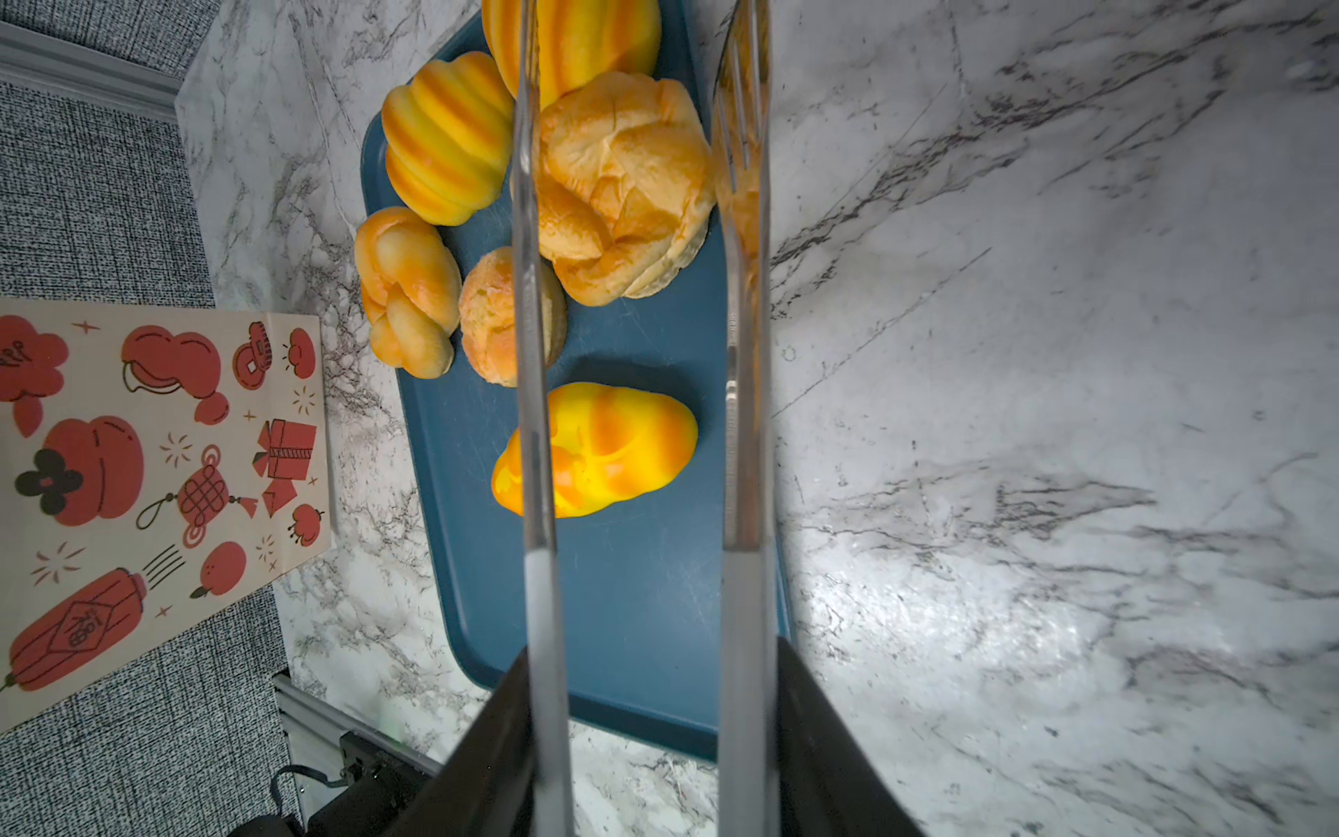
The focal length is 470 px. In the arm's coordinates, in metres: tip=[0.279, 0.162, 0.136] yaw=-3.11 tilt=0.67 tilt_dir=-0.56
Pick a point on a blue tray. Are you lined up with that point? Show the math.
Blue tray: pixel (639, 553)
Spot straight below the gripper: (655, 673)
Gap right in the picture ≈ -0.091 m
Gap up in the picture ≈ -0.040 m (as if seen from straight overhead; perspective puts the point's pixel above the landing spot)
Picture right, in the arm's axes = (cos(yaw), sin(yaw)) = (cos(-3.11), sin(-3.11)) = (-1.000, -0.032)
Picture up, in the arm's axes = (-sin(yaw), cos(yaw)) = (0.032, -1.000)
Move = gap right * picture right + gap up * picture up = -0.091 * (-1.000, -0.032) + (-0.040) * (0.032, -1.000) = (0.090, 0.043) m
Goal = tip + move = (0.279, 0.162) + (0.090, 0.043) = (0.369, 0.205) m
Length of the move = sqrt(0.090^2 + 0.043^2) = 0.100 m
Lined up (within 0.02 m)? 0.100 >= 0.02, so no
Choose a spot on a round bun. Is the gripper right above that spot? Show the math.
Round bun: pixel (485, 298)
Spot straight below the gripper: (655, 673)
Gap right in the picture ≈ -0.153 m
Gap up in the picture ≈ 0.084 m
Picture right, in the arm's axes = (cos(yaw), sin(yaw)) = (cos(-3.11), sin(-3.11)) = (-1.000, -0.032)
Picture up, in the arm's axes = (-sin(yaw), cos(yaw)) = (0.032, -1.000)
Move = gap right * picture right + gap up * picture up = -0.153 * (-1.000, -0.032) + 0.084 * (0.032, -1.000) = (0.156, -0.079) m
Goal = tip + move = (0.279, 0.162) + (0.156, -0.079) = (0.435, 0.083) m
Length of the move = sqrt(0.156^2 + (-0.079)^2) = 0.175 m
Lined up (within 0.02 m)? 0.175 >= 0.02, so no
